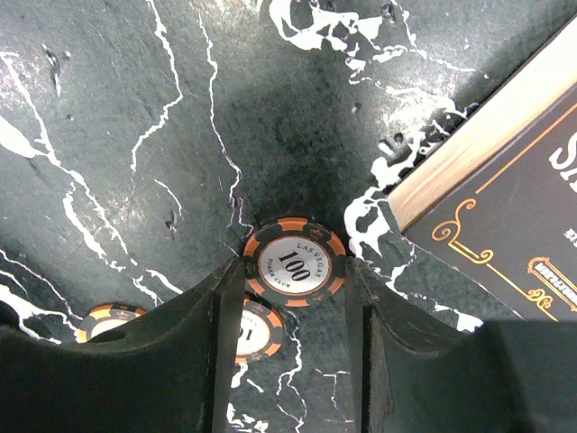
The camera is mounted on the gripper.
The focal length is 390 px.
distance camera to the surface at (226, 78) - 11.9cm
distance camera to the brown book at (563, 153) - 10.6cm
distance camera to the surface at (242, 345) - 17.4cm
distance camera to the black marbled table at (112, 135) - 13.1cm
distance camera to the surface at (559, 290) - 13.9cm
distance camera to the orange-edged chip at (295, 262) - 14.6cm
